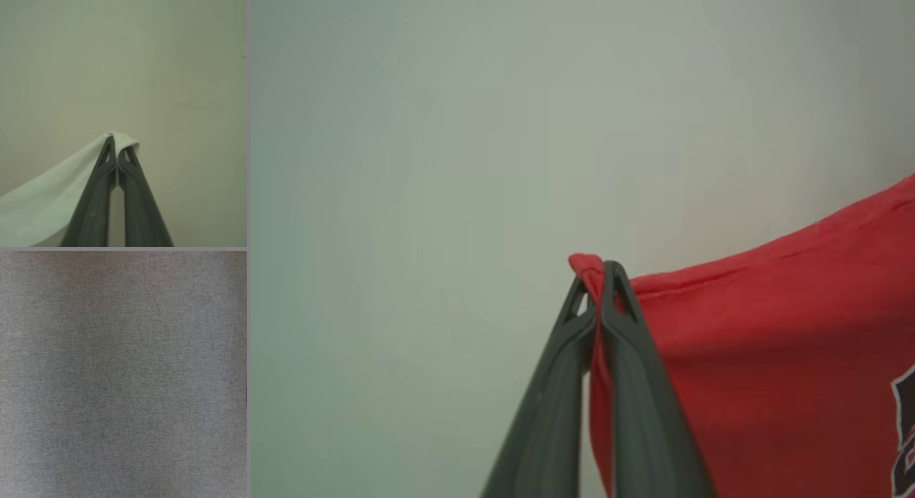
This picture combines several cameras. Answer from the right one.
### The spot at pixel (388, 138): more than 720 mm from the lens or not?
No

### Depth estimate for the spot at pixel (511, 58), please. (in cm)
43.8

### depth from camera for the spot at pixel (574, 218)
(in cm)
44.6

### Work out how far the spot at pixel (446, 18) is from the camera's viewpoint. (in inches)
16.3

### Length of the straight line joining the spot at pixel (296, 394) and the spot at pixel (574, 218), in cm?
33.1

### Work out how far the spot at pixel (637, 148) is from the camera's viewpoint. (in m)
0.482

